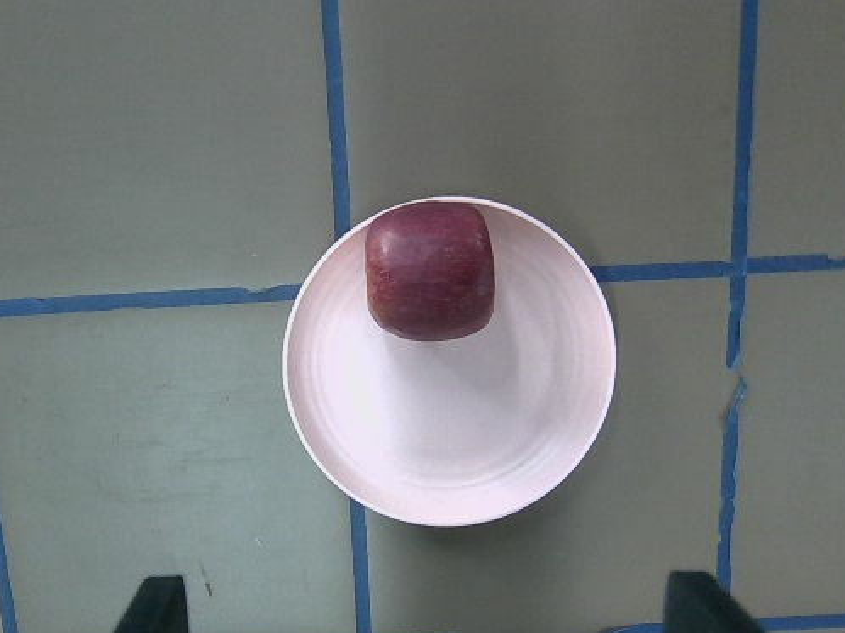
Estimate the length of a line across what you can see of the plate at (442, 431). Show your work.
True span ≈ 19.7 cm
Opposite edges: (290, 416), (607, 310)
Span in pixels = √((607 − 290)² + (416 − 310)²) = 334 px
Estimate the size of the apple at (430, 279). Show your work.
True span ≈ 7.3 cm
Opposite edges: (430, 201), (430, 340)
Span in pixels = 340 − 201 = 139 px
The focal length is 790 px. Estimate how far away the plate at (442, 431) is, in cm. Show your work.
Depth = focal length × true span ÷ span in pixels = 790 × 19.7 ÷ 334 = 46.6 cm
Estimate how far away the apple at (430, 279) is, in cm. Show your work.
Depth = focal length × true span ÷ span in pixels = 790 × 7.3 ÷ 139 = 41.5 cm
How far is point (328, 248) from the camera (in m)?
0.482
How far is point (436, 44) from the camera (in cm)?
45.7
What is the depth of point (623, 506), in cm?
51.4
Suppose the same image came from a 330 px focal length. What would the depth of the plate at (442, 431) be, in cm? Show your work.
Depth = focal length × true span ÷ span in pixels = 330 × 19.7 ÷ 334 = 19.5 cm
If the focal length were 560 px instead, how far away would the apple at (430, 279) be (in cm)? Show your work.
Depth = focal length × true span ÷ span in pixels = 560 × 7.3 ÷ 139 = 29.4 cm
